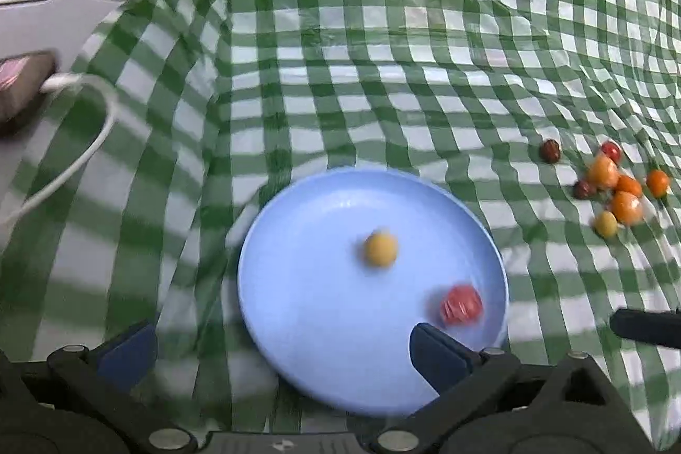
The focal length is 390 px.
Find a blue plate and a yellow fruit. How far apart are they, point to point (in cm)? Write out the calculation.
Blue plate: at (308, 291), depth ~ 27.9 cm
Yellow fruit: at (380, 249), depth ~ 27.9 cm
Gap across the image ~ 6.1 cm
Depth gap = 27.9 - 27.9 = 0.0 cm
Total distance = sqrt(gap across the image**2 + depth gap**2) = sqrt(6.1**2 + 0.0**2) = 6.1 cm
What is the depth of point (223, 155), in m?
0.366
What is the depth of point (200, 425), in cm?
20.6
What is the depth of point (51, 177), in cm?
19.3
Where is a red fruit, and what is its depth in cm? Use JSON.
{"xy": [461, 305], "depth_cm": 25.4}
